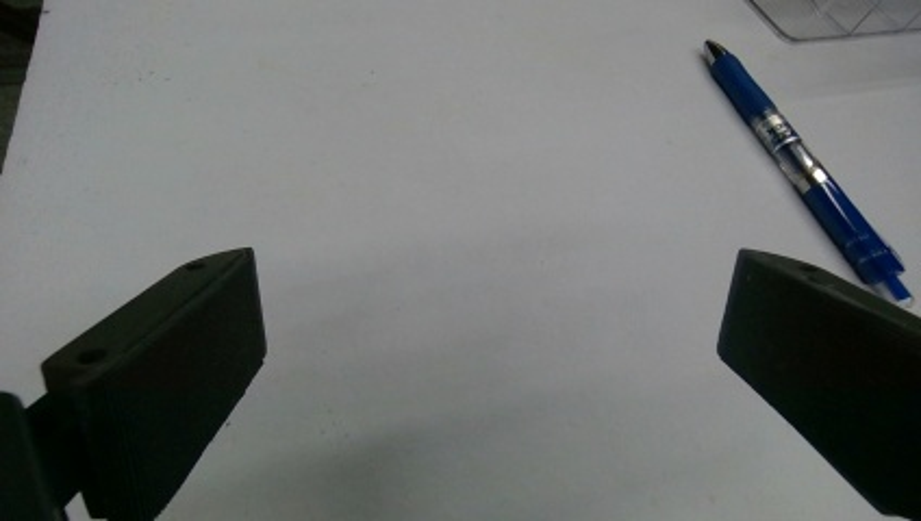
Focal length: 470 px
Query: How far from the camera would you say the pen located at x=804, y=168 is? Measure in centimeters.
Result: 19.6 centimeters.
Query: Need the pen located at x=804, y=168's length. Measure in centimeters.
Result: 14.2 centimeters.
